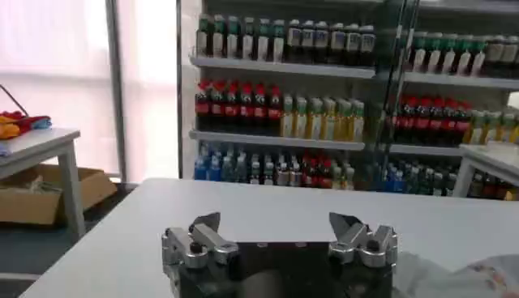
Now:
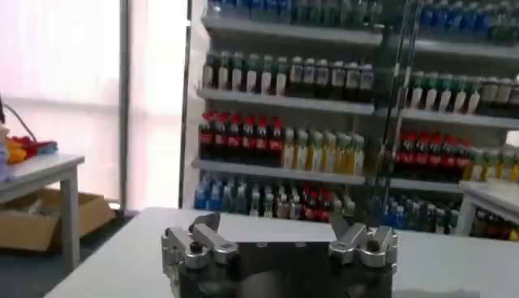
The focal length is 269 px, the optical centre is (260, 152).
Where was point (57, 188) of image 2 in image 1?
[56, 163]
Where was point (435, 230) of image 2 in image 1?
[432, 192]
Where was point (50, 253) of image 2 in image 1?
[57, 225]
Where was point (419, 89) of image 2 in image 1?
[422, 51]
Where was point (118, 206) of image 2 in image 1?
[119, 179]
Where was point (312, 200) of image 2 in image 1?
[312, 168]
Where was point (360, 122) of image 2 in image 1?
[360, 87]
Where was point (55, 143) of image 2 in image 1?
[48, 118]
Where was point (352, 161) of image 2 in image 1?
[352, 128]
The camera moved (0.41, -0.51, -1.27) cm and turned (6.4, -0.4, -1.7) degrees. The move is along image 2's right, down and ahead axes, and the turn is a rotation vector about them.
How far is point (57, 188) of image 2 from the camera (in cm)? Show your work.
Match in image 1: (56, 163)
Lens distortion: small
With the camera's turn undone = (56, 163) rotated by (-6.4, 0.4, 1.7) degrees = (56, 187)
Parallax in x = 56 - 57 = -1 px, too small to triangulate
Depth ≈ 203.5 cm
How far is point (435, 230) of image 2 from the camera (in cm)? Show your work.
Match in image 1: (432, 192)
Lens distortion: small
With the camera's turn undone = (432, 192) rotated by (-6.4, 0.4, 1.7) degrees = (437, 229)
Parallax in x = 437 - 435 = 2 px, too small to triangulate
Depth ≈ 141.2 cm
